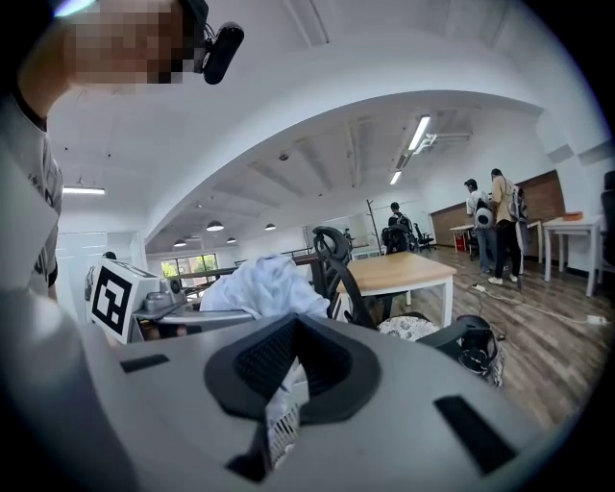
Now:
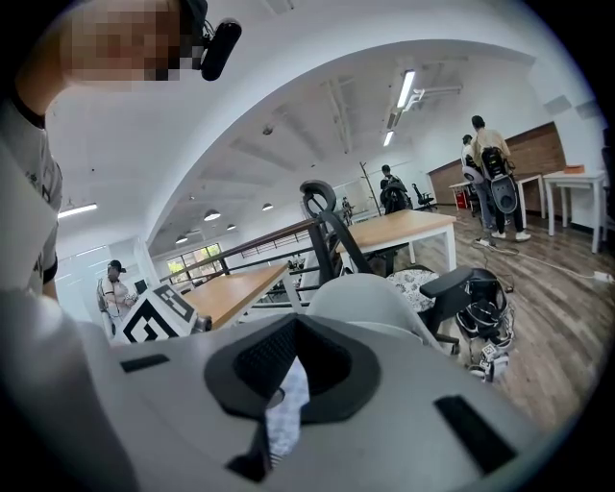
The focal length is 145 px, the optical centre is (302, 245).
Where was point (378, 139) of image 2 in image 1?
[385, 177]
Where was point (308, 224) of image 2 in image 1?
[312, 259]
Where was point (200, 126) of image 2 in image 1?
[221, 141]
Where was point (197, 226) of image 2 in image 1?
[198, 233]
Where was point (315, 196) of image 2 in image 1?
[325, 238]
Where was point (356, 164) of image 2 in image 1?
[362, 201]
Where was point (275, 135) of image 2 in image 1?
[289, 161]
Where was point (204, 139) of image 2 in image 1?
[222, 155]
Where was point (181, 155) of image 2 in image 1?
[197, 164]
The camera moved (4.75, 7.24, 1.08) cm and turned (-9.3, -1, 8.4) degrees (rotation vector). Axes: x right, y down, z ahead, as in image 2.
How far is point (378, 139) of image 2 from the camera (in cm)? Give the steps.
In image 1: (385, 177)
Lens distortion: too large to triangulate
Estimated depth ≈ 438.2 cm
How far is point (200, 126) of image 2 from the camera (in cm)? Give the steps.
In image 1: (221, 141)
Lens distortion: too large to triangulate
Estimated depth ≈ 118.7 cm
